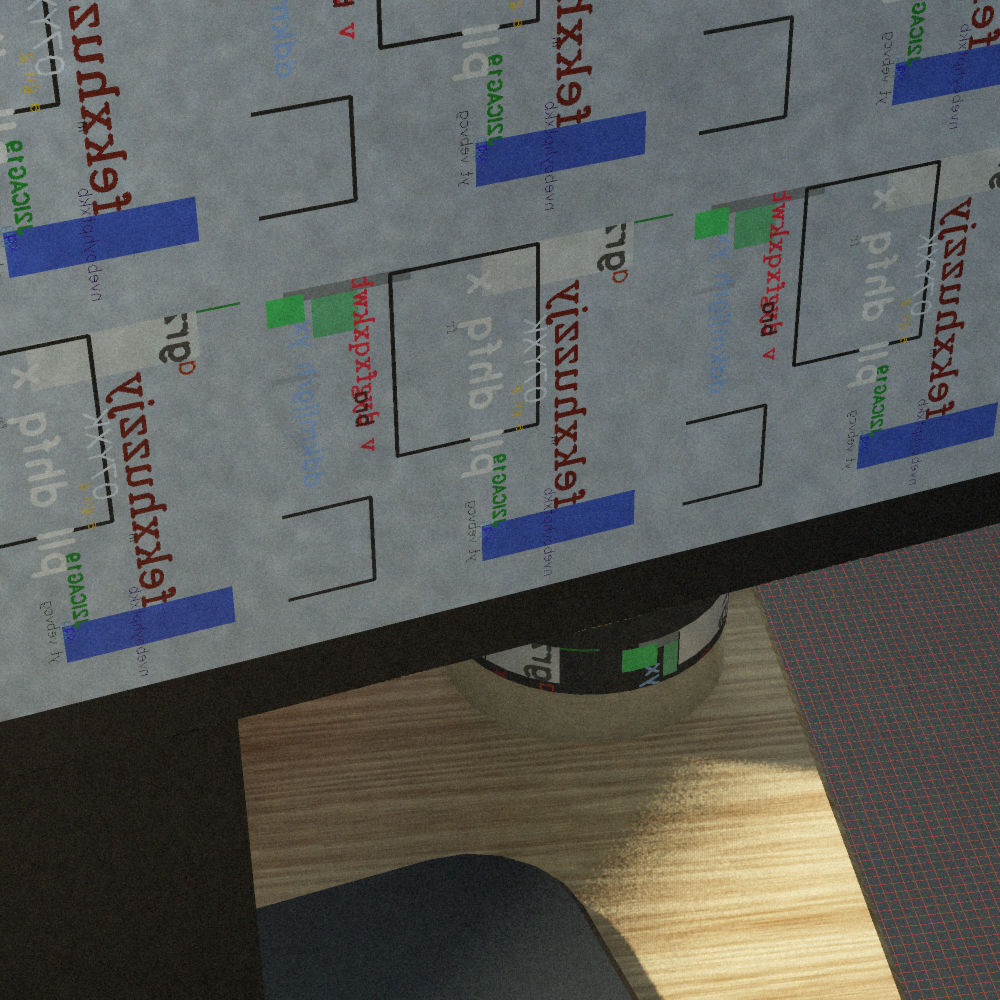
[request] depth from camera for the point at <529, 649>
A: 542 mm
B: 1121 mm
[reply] A
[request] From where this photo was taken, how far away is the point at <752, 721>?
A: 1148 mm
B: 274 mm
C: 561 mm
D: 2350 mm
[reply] C
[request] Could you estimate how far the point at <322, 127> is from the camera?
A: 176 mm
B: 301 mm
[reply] B
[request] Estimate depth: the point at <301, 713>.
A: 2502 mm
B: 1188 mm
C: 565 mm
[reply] C
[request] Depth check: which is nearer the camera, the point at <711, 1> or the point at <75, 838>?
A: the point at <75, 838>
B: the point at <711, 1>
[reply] B
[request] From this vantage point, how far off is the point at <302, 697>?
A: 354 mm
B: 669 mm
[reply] A
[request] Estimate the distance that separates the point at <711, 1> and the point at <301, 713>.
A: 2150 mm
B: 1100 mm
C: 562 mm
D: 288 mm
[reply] D
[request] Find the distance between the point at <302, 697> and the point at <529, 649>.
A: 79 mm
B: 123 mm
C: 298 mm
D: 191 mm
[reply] D
